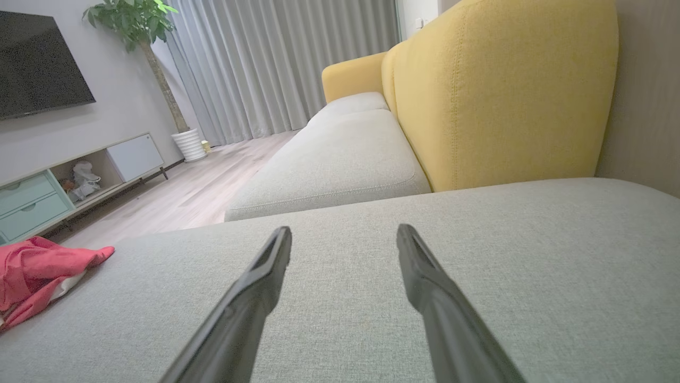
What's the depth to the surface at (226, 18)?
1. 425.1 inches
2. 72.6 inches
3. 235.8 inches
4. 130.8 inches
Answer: 4
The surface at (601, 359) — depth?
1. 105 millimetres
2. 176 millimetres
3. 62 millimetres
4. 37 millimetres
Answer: 2
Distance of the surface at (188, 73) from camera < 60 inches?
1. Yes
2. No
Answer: 2
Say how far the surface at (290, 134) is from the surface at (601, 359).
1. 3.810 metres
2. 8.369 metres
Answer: 1
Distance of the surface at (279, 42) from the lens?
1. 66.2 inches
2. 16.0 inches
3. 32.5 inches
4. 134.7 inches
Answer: 4
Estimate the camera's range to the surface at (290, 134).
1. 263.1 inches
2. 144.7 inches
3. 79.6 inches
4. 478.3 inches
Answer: 2
